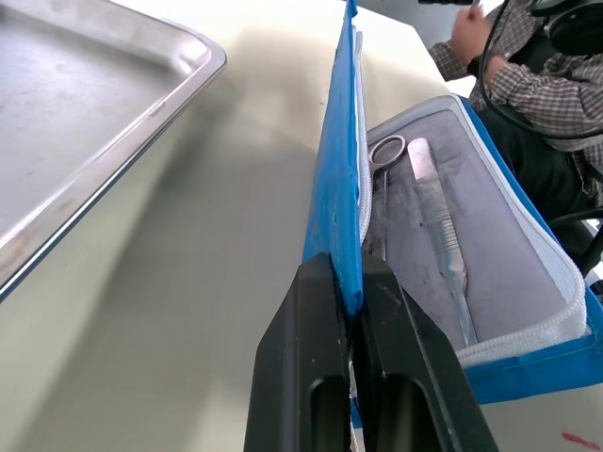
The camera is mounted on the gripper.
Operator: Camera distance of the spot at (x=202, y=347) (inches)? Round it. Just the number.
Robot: 5
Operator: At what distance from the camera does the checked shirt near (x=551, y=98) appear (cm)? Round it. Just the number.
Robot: 77
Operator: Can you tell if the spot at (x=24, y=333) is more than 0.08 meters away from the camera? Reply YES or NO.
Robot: YES
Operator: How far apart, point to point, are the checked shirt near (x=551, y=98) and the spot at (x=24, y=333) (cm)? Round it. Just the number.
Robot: 94
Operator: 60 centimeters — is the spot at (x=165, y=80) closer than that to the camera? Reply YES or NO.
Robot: YES
